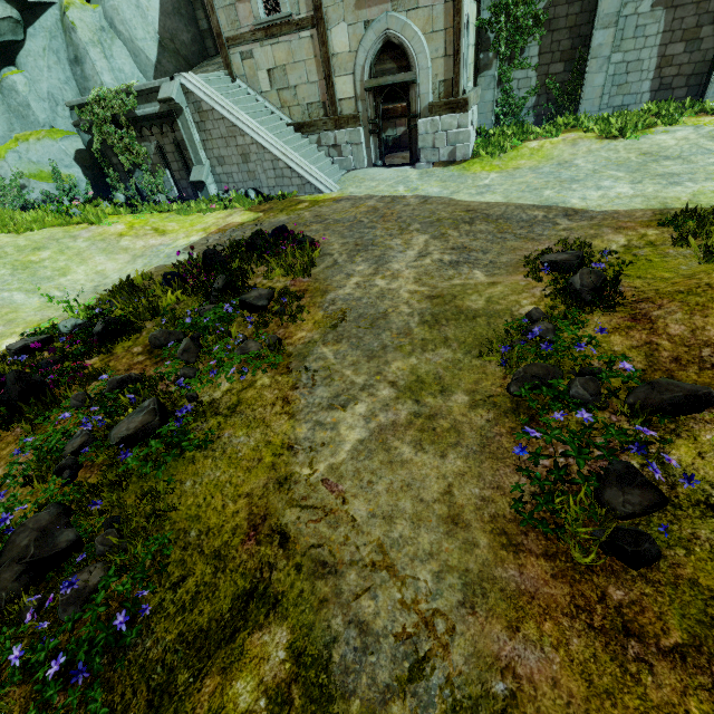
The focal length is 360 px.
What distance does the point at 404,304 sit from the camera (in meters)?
5.67

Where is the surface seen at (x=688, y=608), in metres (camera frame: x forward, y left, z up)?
(2.05, -1.91, -1.45)

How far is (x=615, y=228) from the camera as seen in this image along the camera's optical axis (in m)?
6.84

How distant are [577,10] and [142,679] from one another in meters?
19.5

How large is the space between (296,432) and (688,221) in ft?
24.6

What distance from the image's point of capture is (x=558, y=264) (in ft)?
18.7

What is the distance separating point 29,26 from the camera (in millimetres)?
14023

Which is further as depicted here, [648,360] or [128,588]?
[648,360]

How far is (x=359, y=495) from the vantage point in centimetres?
318

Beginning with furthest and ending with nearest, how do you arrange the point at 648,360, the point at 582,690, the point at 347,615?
the point at 648,360 > the point at 347,615 > the point at 582,690

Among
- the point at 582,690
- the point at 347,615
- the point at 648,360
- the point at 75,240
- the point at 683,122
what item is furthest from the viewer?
the point at 683,122

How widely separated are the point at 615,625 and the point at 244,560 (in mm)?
2560

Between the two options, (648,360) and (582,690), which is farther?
(648,360)

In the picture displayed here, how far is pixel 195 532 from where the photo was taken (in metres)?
3.14

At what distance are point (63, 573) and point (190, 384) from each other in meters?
2.25

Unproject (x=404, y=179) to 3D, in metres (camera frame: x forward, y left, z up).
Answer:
(12.09, -1.61, 6.03)

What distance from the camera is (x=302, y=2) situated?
11289 millimetres

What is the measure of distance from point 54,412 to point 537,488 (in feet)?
18.6

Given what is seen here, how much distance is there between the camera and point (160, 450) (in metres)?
3.97

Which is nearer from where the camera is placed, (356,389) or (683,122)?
(356,389)

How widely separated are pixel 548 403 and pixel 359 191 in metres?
10.1

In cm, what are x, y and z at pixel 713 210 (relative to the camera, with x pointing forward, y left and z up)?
(636, -635, 261)

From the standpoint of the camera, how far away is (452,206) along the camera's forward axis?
9062 mm
